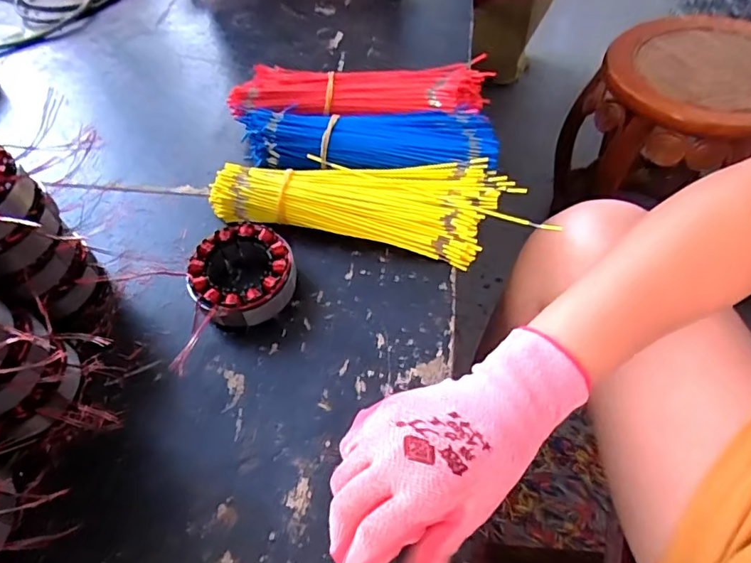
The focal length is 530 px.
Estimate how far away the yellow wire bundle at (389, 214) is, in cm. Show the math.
Edge pixels: (207, 197), (524, 193)
Real span ≈ 29.0 cm
Span in pixels = √((524 - 207)² + (197 - 193)²) = 317 px
Depth = focal length · real span / span in pixels = 530 · 29.0 / 317 = 48.5 cm
